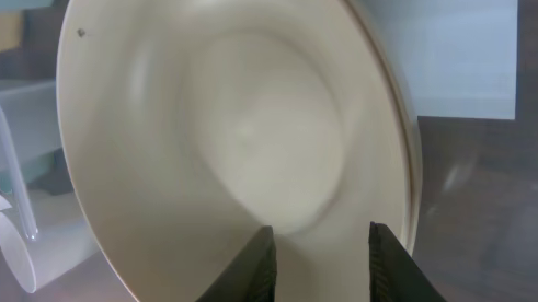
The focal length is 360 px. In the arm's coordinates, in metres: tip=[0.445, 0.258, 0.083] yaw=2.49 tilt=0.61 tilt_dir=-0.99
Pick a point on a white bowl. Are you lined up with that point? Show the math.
White bowl: pixel (230, 109)
Going straight down, the gripper lands at: (418, 152)
Gap right in the image ≈ -0.109 m
Gap up in the image ≈ 0.008 m
Image right, in the arm's axes = (cos(yaw), sin(yaw)) = (cos(2.49), sin(2.49)) = (-0.795, 0.606)
Image up, in the arm's axes = (-sin(yaw), cos(yaw)) = (-0.606, -0.795)
Move = gap right · image right + gap up · image up = -0.109 · (-0.795, 0.606) + 0.008 · (-0.606, -0.795) = (0.082, -0.072) m
New position = tip + move = (0.445, 0.258) + (0.082, -0.072) = (0.527, 0.186) m
Length of the move = √(0.082² + (-0.072)²) = 0.109 m
Lined up (within 0.02 m)? 0.109 ≥ 0.02, so no
